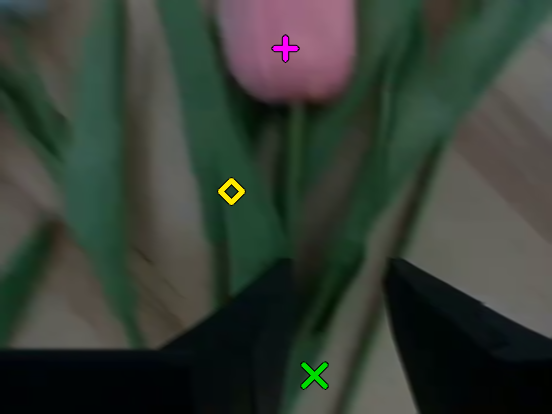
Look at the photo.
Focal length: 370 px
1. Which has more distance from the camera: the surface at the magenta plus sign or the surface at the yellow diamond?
surface at the yellow diamond
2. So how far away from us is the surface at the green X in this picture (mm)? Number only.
128
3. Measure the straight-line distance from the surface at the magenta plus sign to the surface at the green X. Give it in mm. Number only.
104
